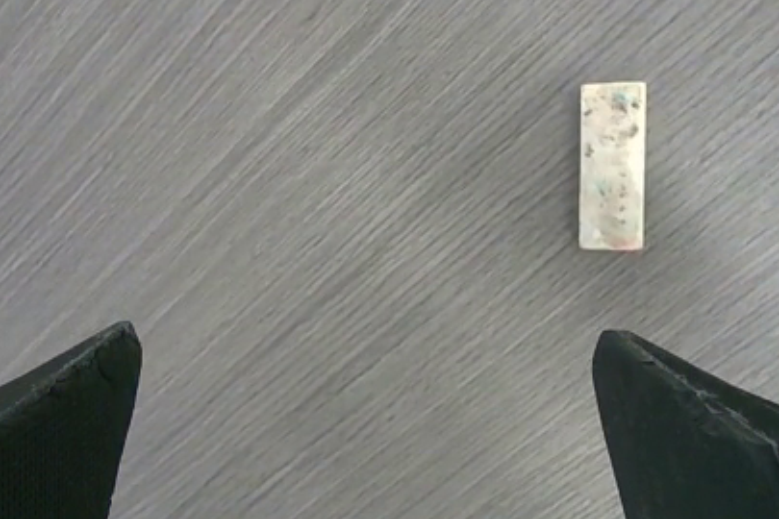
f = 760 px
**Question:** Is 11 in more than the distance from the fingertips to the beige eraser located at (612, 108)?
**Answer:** yes

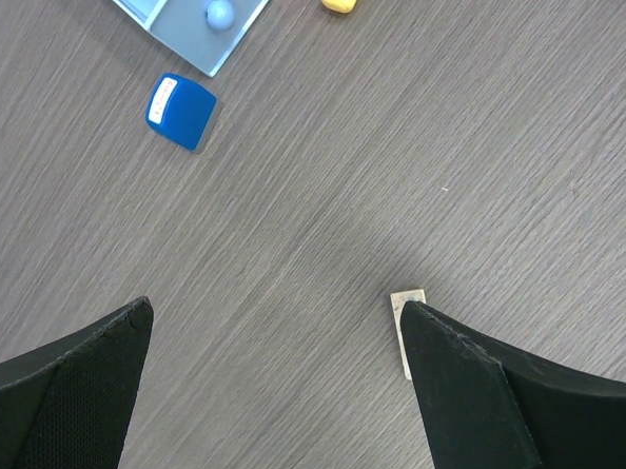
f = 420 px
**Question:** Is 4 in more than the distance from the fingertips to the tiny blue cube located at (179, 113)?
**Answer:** no

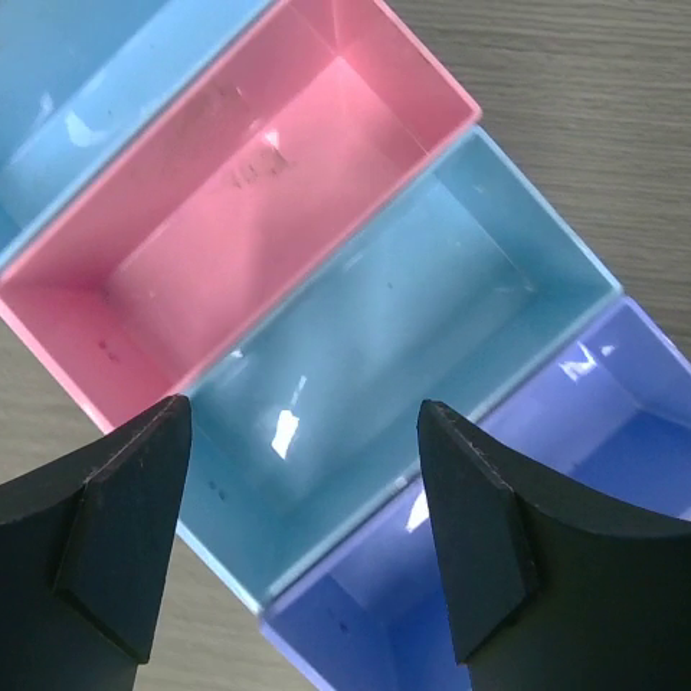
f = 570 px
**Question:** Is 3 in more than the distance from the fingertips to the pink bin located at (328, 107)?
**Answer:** no

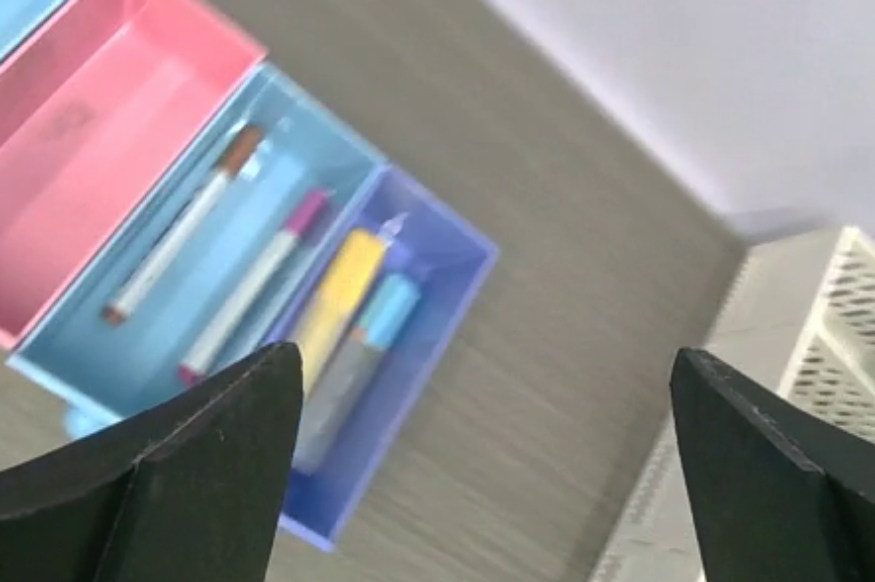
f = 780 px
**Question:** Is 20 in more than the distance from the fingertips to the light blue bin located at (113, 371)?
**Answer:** yes

